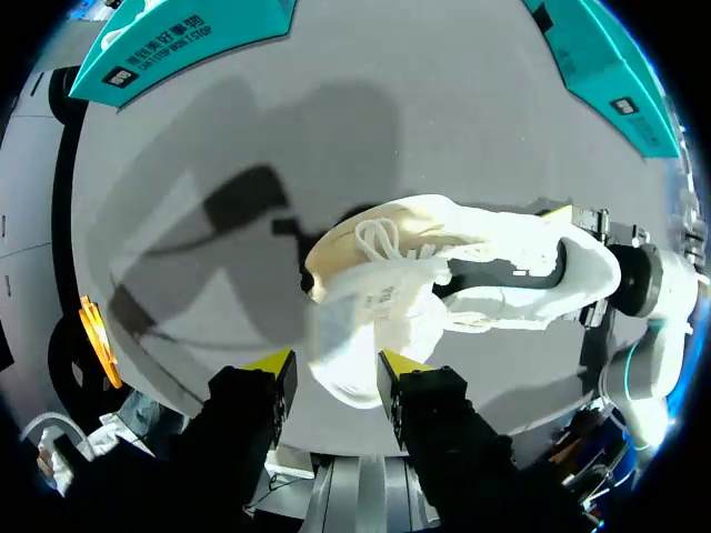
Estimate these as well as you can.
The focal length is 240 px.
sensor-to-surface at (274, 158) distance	0.213 m.
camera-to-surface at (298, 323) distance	0.251 m.
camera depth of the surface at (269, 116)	0.202 m.
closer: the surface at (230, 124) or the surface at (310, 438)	The surface at (230, 124).
